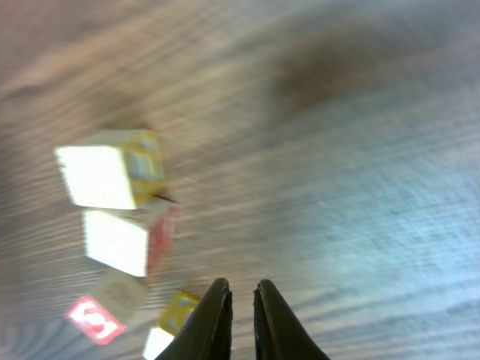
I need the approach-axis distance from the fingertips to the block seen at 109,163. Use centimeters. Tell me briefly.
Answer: 5.5 cm more.
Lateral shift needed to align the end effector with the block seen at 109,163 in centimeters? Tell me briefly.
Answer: Roughly 5.6 cm to the left for the block seen at 109,163.
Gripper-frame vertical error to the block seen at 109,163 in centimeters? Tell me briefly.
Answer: 2.0 cm up in the tool frame.
